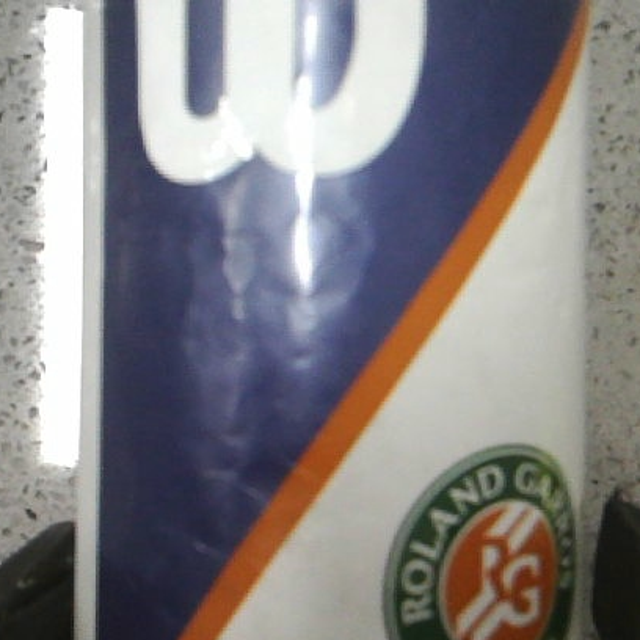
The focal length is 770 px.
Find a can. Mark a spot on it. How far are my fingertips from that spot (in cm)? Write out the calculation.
Where the fingertips would meet: at (349, 570), depth ≈ 11.7 cm
Can: at (331, 458), depth ≈ 7.6 cm
Ahead = object depth - fingertip depth = 7.6 - 11.7 = -4.1 cm
Right of the fingertips ≈ -0.3 cm
Down from the fingertips ≈ -2.2 cm
Distance = √(ahead² + right² + down²) = √((-4.1)² + (-0.3)² + (-2.2)²) = 4.7 cm
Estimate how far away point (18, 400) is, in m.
0.149
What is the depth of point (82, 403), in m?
0.086
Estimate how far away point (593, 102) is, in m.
0.161
